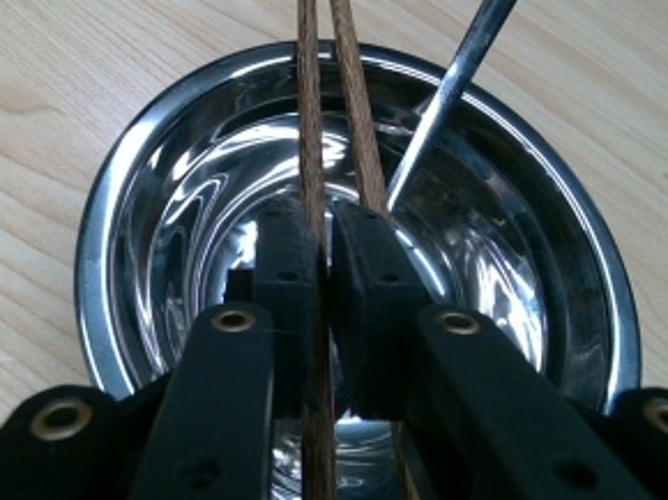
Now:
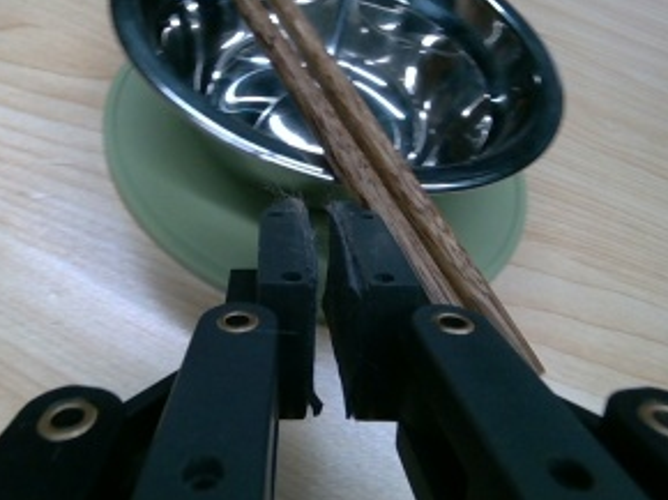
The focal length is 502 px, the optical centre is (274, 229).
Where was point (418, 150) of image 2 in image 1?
hidden
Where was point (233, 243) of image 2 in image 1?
hidden
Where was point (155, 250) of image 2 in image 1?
hidden
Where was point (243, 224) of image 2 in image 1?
hidden
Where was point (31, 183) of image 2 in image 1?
[0, 339]
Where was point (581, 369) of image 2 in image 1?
out of view
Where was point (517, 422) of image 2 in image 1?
on the gripper
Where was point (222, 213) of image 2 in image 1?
hidden
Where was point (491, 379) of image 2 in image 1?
on the gripper
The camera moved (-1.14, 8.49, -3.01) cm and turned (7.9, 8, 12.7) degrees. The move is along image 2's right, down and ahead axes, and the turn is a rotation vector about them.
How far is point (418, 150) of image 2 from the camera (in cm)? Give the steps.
In image 1: hidden, so can't triangulate
Depth ≈ 17.7 cm
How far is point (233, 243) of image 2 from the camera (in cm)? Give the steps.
In image 1: hidden, so can't triangulate
Depth ≈ 15.4 cm
